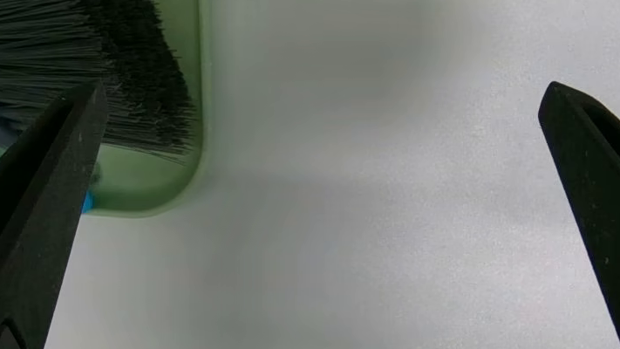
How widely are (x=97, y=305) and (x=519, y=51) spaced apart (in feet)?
0.661

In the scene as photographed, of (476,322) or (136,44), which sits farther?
(476,322)

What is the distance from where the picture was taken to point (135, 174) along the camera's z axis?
230 millimetres

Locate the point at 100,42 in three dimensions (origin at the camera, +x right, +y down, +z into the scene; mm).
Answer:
(-62, -39, 162)

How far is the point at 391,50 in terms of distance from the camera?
0.681 ft

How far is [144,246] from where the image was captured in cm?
23.9

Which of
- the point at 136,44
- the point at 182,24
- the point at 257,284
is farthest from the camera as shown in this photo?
the point at 257,284

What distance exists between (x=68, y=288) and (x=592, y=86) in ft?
0.742

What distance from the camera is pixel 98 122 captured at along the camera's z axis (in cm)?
11.9

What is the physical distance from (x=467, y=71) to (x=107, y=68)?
4.90 inches

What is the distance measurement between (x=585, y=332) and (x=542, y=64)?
10.3cm

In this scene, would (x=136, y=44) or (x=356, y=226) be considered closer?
(x=136, y=44)

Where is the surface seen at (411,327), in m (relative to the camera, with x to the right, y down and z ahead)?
(0.039, 0.060, 0.233)

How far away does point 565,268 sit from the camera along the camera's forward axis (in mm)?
220

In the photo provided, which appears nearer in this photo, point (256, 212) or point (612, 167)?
point (612, 167)

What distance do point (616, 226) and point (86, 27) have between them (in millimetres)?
140

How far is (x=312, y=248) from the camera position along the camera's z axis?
0.754 ft

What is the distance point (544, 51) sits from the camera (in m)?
0.202

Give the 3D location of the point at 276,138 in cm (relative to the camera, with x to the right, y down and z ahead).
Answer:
(-1.3, -1.4, 22.0)

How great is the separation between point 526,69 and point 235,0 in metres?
0.109

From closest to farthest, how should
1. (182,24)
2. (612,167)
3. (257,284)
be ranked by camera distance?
(612,167) < (182,24) < (257,284)

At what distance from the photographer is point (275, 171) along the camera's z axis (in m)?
0.224

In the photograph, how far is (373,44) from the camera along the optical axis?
0.208 meters
